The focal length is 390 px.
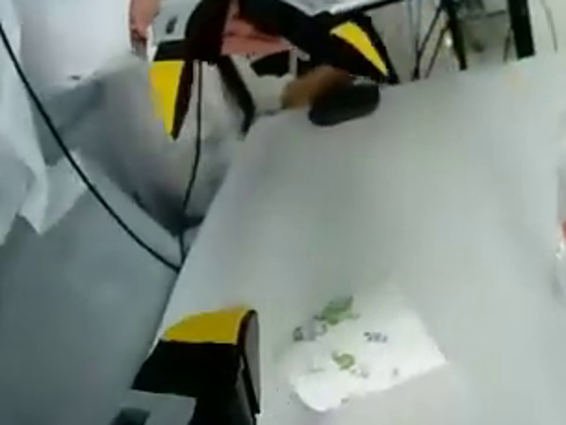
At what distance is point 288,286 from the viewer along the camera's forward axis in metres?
0.33

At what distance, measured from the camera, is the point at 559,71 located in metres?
0.37

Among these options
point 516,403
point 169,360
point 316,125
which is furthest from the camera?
point 316,125

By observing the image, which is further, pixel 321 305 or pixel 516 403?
pixel 321 305

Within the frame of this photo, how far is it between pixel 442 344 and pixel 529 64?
0.41 metres

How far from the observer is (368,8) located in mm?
414

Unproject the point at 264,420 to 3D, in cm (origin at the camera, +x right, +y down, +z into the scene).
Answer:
(-2.4, 14.2, 24.5)

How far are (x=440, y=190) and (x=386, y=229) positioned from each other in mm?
61

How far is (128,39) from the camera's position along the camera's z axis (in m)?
0.33

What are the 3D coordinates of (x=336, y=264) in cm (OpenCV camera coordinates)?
(4.3, 4.3, 32.0)

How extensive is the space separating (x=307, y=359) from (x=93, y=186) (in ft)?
0.93

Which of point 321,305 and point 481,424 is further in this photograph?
point 321,305

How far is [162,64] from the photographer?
0.20 meters

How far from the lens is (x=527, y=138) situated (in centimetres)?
31.8

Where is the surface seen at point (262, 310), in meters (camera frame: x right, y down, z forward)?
(-0.021, 0.080, 0.318)

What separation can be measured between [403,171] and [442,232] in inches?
3.70

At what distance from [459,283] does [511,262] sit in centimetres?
4.0

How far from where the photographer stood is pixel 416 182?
0.35 metres

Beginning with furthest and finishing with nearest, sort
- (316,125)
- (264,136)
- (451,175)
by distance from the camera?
1. (264,136)
2. (316,125)
3. (451,175)

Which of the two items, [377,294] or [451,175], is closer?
[377,294]

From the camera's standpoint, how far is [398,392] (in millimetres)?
219

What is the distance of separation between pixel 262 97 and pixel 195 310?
0.56 metres

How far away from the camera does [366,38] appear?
23.5cm
